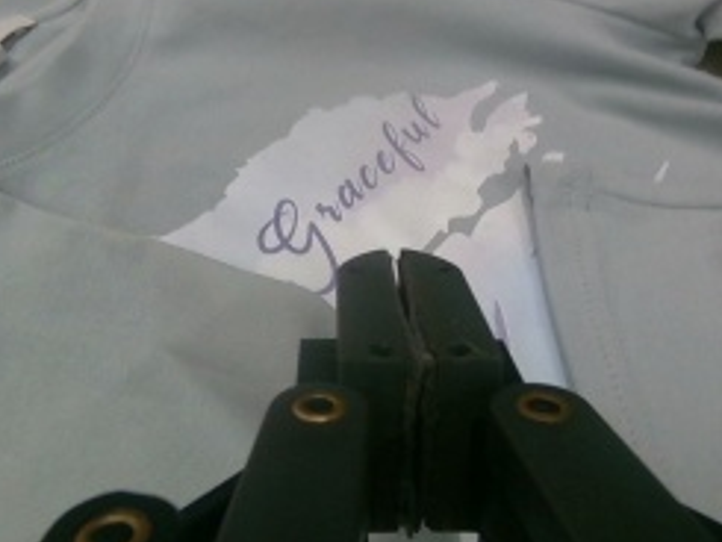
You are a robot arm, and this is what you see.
Please tell me the depth of point 310,30 as seen from the camera.
8.4 inches
Please tell me the depth of point 349,349 as seen from the camera.
3.3 inches
Please tell me the depth of point 493,45 as seen from the camera.
8.6 inches
